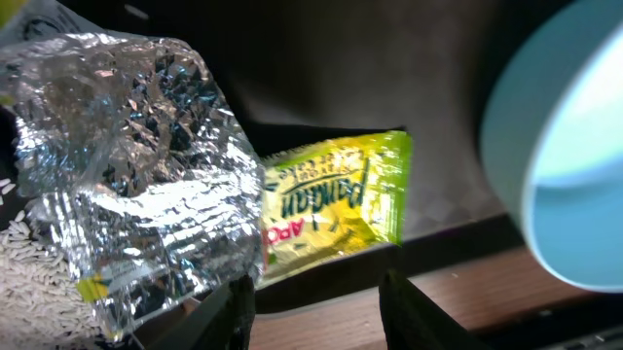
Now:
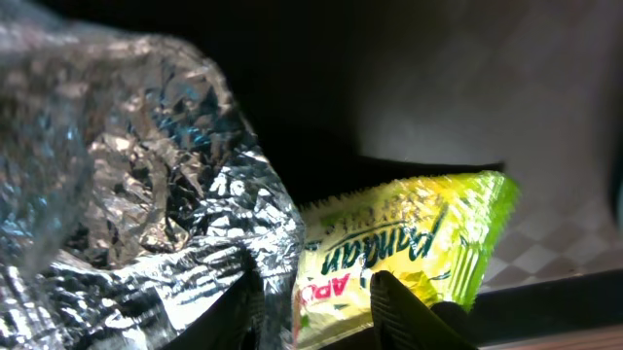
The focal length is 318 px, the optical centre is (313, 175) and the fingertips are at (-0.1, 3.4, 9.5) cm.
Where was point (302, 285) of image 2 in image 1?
[267, 224]
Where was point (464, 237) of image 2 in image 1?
[385, 186]
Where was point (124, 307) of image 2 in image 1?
[133, 239]
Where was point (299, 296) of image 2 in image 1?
[265, 235]
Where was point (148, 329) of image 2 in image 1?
[151, 260]
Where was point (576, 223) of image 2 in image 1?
[460, 176]
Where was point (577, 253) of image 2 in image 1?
[468, 202]
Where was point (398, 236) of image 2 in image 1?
[337, 187]
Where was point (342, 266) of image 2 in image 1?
[297, 211]
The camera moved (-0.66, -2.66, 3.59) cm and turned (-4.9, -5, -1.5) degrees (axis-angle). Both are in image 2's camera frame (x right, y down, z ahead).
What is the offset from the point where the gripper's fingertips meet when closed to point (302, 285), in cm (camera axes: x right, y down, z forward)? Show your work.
In image 1: (267, 224)
Lens distortion: small
Corrected for the turn = (267, 224) rotated by (4.9, 5, 1.5) degrees = (294, 195)
Shift in y = 195 - 285 = -90 px
Pixels from centre = 195 - 175 = 20 px
Depth = (focal length * move down - pixels from centre * move ahead) / shift = (318 * (-2.66) - 20 * 3.59) / (-90) = (-845.88 - 71.8) / (-90) = -917.68 / (-90) = 10.2 cm
Right of the camera = (x - centre x) * depth / focal length = (302 - 313) * 10.2 / 318 = -0.4 cm
Down from the camera = (y - centre y) * depth / focal length = (285 - 175) * 10.2 / 318 = 3.5 cm
Offset = (right, down, depth) - fingertips = (-0.4, 3.5, 10.2) - (-0.1, 3.4, 9.5) = (-0.3, 0.1, 0.7) cm
Between the fingers? maybe
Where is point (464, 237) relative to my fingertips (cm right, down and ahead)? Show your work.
In image 1: (385, 186)
Lens distortion: small
Corrected for the turn = (385, 186) rotated by (4.9, 5, 1.5) degrees = (415, 161)
Shift in y = 161 - 237 = -76 px
Pixels from centre = 161 - 175 = -14 px
Depth = (focal length * move down - pixels from centre * move ahead) / shift = (318 * (-2.66) - (-14) * 3.59) / (-76) = (-845.88 - (-50.26)) / (-76) = -795.62 / (-76) = 10.5 cm
Right of the camera = (x - centre x) * depth / focal length = (464 - 313) * 10.5 / 318 = 5.0 cm
Down from the camera = (y - centre y) * depth / focal length = (237 - 175) * 10.5 / 318 = 2.0 cm
Offset = (right, down, depth) - fingertips = (5.0, 2.0, 10.5) - (-0.1, 3.4, 9.5) = (5.1, -1.4, 1.0) cm
Between the fingers? no
